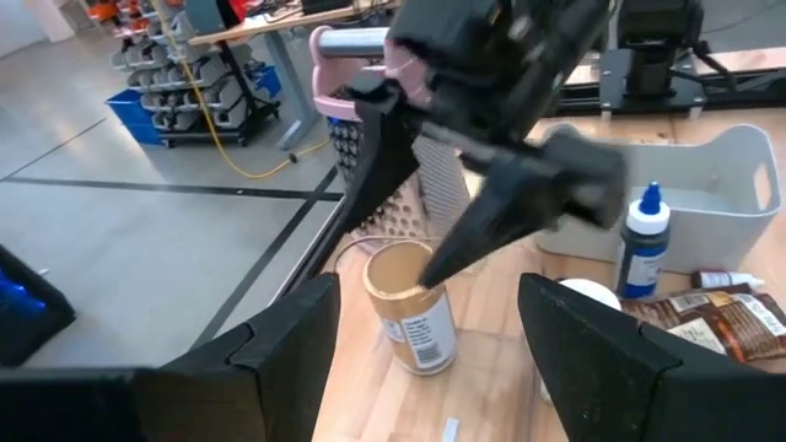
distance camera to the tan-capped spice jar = 28.3 cm
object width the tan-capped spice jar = 5.3 cm
